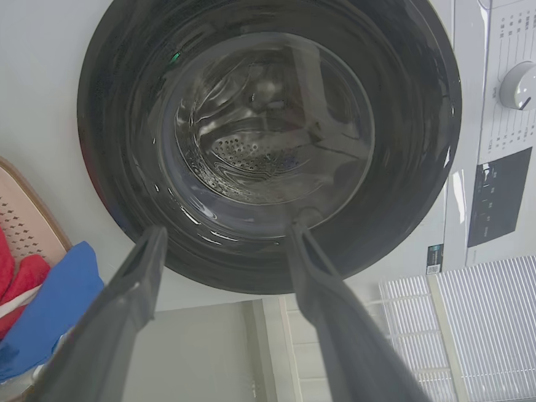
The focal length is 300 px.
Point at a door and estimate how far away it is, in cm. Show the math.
Pixel: (401, 123)
Endpoints: (82, 147), (456, 147)
Size in pixels = 456 - 82 = 374 px
True size: about 49.1 cm
Distance = focal length * true size / size in pixels = 300 * 49.1 / 374 = 39.4 cm
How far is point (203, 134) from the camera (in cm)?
46.9
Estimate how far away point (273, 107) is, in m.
0.435
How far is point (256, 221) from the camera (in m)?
0.533
